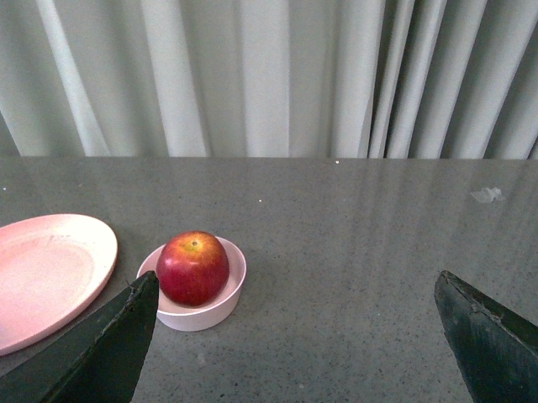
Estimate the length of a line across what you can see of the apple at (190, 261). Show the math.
Physical span ≈ 7.9 cm
Edges: (181, 233), (203, 303)
Span in pixels = √((203 − 181)² + (303 − 233)²) = 73 px
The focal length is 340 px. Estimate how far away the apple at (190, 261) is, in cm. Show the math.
Depth = focal length × physical span ÷ span in pixels = 340 × 7.9 ÷ 73 = 36.8 cm
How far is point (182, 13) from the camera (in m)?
0.583
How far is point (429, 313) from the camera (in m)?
0.378
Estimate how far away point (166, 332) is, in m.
0.358
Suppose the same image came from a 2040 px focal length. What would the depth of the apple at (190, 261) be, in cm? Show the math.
Depth = focal length × physical span ÷ span in pixels = 2040 × 7.9 ÷ 73 = 220.8 cm
